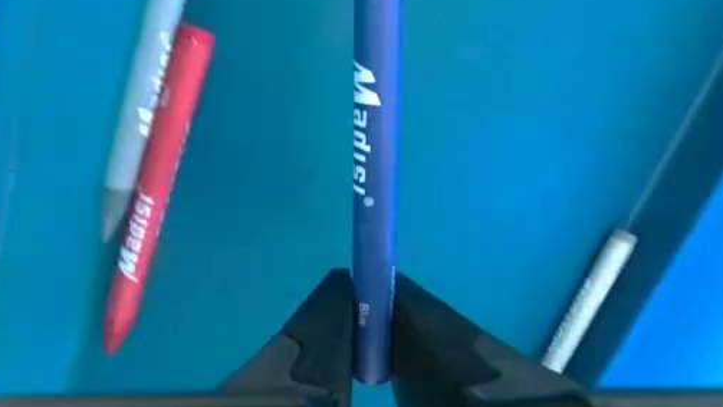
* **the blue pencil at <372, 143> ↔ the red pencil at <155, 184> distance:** 6 centimeters
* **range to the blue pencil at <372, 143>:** 8 centimeters
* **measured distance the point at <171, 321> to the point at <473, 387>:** 10 centimeters
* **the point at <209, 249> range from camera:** 13 centimeters
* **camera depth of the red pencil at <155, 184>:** 11 centimeters
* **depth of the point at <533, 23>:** 13 centimeters
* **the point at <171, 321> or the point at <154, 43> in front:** the point at <154, 43>
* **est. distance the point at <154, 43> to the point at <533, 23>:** 10 centimeters
